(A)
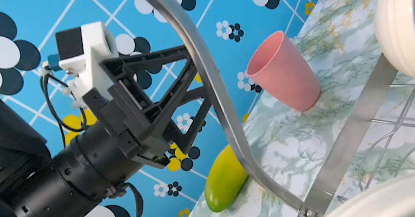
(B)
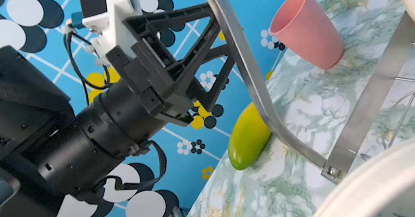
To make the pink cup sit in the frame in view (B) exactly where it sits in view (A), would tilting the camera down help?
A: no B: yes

A

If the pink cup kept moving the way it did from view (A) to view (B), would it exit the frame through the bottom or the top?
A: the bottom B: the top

B

